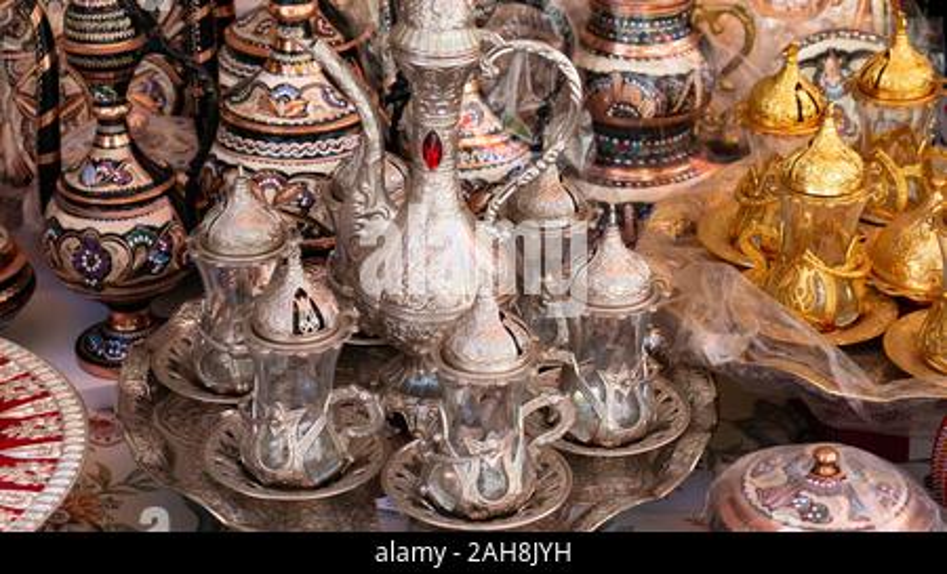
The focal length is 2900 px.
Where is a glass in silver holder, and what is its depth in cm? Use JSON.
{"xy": [301, 383], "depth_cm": 157.8}
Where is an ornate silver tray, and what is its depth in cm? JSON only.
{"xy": [367, 507], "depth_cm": 158.6}
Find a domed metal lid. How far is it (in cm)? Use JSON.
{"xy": [819, 493], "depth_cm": 149.3}
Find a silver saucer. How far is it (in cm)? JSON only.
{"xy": [432, 516], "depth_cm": 154.3}
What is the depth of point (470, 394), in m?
1.526
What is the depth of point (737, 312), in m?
1.673
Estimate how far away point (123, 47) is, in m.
1.727
